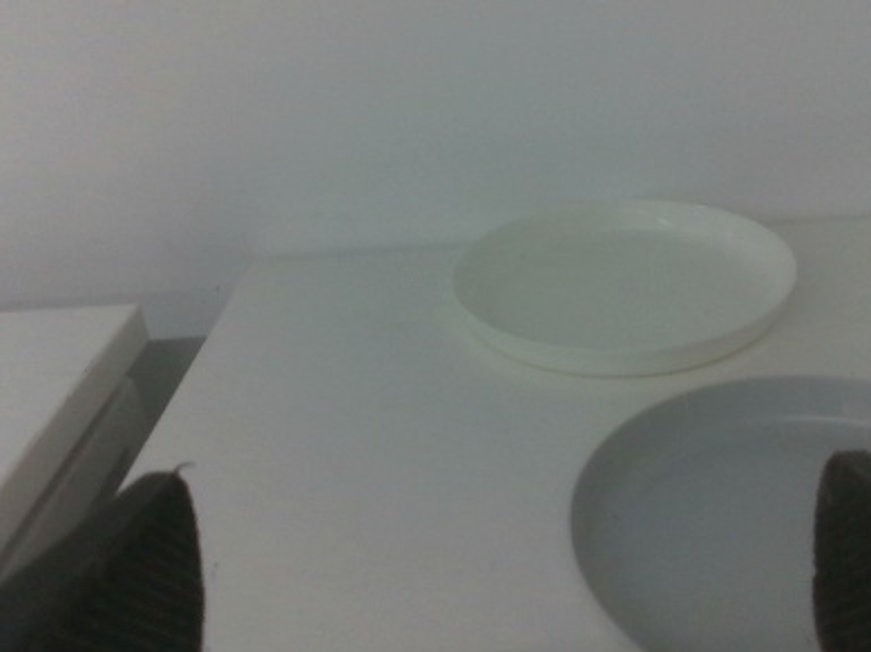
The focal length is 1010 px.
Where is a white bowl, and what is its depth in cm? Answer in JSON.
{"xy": [626, 282], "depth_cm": 59.4}
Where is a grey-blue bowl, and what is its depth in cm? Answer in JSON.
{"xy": [767, 512], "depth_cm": 39.9}
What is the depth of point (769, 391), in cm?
46.8
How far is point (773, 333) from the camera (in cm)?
52.7
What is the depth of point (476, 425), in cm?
47.5
